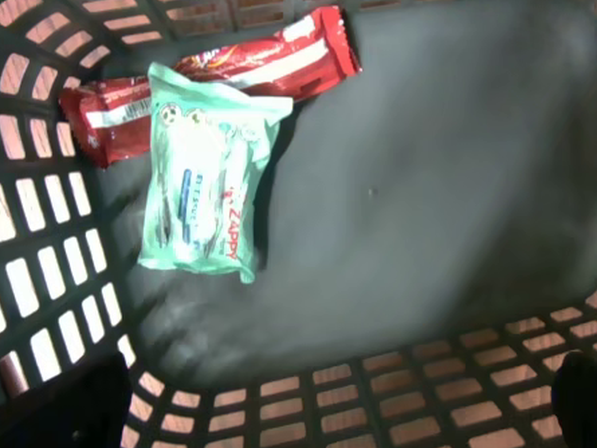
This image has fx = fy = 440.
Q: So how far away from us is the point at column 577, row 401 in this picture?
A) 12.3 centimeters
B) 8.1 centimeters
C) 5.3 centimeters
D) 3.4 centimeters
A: B) 8.1 centimeters
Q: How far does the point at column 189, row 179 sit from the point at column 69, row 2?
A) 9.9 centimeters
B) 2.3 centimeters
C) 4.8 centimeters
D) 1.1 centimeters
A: A) 9.9 centimeters
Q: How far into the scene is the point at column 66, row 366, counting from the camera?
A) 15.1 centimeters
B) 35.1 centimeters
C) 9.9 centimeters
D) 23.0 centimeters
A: D) 23.0 centimeters
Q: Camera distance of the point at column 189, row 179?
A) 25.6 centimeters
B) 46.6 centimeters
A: A) 25.6 centimeters
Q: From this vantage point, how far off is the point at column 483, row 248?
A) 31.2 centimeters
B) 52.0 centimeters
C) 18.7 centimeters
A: A) 31.2 centimeters
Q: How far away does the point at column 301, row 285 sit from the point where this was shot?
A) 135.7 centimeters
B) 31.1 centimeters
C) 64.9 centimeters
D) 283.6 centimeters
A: B) 31.1 centimeters
